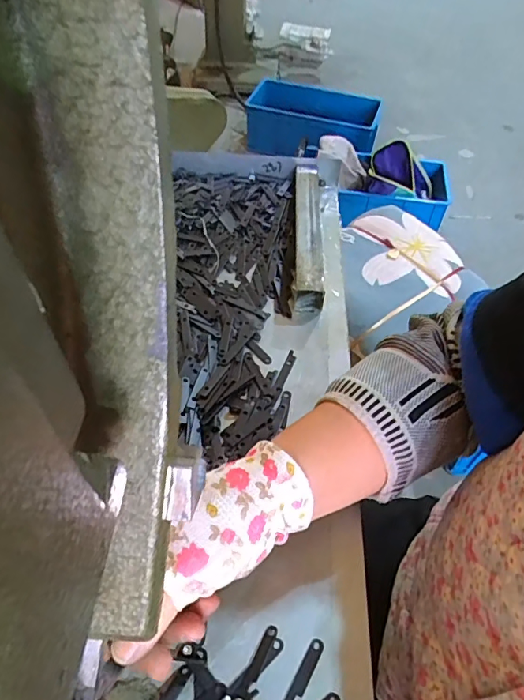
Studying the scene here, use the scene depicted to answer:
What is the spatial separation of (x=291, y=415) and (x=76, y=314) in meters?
0.300

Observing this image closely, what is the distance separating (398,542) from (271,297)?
0.308 m

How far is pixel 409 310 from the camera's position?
872mm

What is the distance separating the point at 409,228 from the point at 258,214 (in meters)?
0.526

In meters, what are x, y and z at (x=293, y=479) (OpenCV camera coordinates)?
(0.018, 0.073, 0.263)

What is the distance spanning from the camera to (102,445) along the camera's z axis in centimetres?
14.6

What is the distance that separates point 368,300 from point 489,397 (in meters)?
0.578

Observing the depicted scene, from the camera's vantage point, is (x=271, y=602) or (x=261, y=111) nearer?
(x=271, y=602)

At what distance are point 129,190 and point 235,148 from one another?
101.15 inches

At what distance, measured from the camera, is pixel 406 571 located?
435 millimetres

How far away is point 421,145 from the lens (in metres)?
2.400

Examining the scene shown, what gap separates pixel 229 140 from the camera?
248.8 centimetres

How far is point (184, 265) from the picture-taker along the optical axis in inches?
21.04

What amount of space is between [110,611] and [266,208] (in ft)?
1.721

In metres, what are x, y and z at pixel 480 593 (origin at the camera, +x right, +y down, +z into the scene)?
(0.121, 0.134, 0.253)

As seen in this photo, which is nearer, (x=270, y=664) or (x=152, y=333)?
(x=152, y=333)

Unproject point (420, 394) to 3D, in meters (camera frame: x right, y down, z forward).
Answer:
(0.107, 0.030, 0.318)

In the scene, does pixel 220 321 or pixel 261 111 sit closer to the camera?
pixel 220 321

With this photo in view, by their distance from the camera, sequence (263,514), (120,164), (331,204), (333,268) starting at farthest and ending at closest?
(331,204) > (333,268) > (263,514) > (120,164)

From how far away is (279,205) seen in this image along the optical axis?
23.97 inches

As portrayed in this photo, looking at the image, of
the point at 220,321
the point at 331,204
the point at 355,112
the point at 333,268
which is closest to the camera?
the point at 220,321

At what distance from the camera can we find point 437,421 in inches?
12.64

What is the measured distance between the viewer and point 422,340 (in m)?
0.346
